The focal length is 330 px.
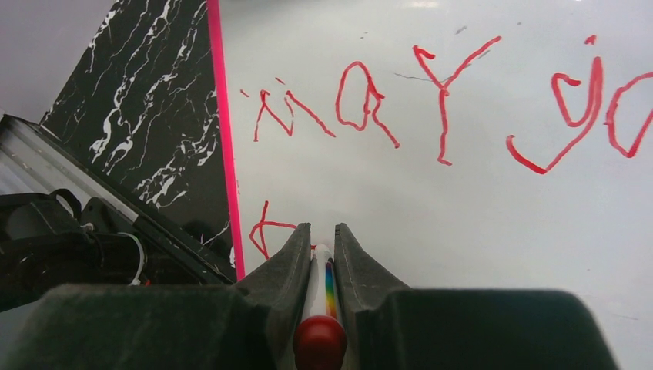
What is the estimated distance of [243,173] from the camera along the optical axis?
0.584ft

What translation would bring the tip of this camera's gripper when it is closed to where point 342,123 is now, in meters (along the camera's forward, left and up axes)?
(0.008, -0.015, 0.048)

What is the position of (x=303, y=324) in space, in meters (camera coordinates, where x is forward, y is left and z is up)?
(0.071, 0.005, -0.029)

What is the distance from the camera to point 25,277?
0.241 metres

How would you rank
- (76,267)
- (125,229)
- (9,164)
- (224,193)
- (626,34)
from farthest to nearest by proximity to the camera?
(9,164) > (125,229) > (224,193) > (76,267) > (626,34)

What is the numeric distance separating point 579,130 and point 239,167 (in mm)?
158

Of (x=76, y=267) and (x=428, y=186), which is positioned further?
(x=76, y=267)

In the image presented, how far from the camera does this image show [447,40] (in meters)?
0.135

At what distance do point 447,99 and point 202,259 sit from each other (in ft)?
0.983

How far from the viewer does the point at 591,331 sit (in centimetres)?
3.2

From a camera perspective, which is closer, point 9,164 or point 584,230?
point 584,230

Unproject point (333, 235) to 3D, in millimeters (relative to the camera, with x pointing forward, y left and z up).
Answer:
(183, -4, -26)

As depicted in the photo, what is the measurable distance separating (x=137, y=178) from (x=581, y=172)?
422mm

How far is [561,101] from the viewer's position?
136 mm

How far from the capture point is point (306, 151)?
166mm

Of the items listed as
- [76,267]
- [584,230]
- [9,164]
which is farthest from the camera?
[9,164]

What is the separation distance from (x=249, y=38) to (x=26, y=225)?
239mm

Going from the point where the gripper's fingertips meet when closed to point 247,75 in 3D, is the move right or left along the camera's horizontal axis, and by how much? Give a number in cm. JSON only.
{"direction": "left", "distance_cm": 2.9}

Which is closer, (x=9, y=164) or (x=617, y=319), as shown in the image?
(x=617, y=319)

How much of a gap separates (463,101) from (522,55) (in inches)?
1.07

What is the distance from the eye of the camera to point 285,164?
171 millimetres

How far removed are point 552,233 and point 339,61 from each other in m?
0.129

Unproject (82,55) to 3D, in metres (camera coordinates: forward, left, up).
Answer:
(0.469, 0.348, 0.189)

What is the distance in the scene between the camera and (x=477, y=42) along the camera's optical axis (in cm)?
13.3

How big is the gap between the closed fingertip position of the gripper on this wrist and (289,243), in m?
0.035

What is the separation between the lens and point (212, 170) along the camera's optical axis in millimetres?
370

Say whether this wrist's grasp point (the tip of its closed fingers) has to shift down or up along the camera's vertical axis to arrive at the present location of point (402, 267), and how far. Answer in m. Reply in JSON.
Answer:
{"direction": "down", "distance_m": 0.026}
